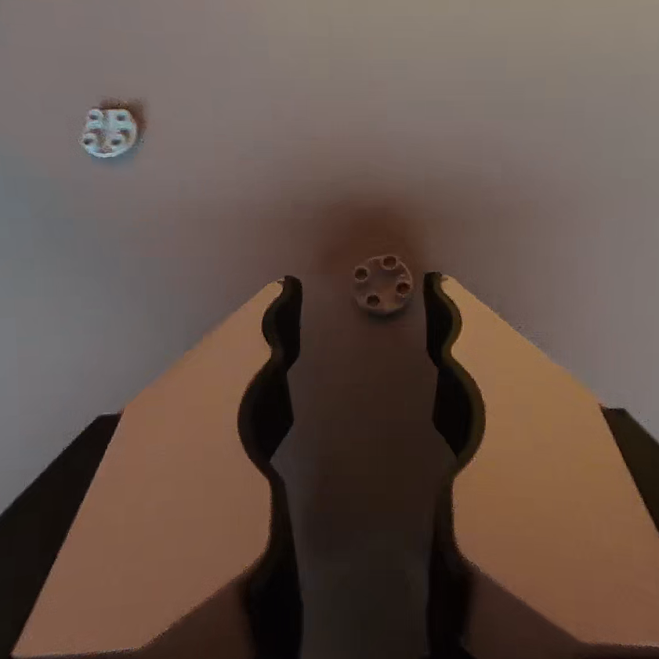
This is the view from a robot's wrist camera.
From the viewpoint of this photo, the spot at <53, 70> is 19.9 centimetres away.
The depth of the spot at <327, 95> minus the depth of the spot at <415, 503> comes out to 4.1 centimetres.
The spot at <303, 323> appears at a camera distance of 16.2 centimetres.
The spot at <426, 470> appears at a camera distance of 14.6 centimetres.
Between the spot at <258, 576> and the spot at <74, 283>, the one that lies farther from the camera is the spot at <74, 283>.
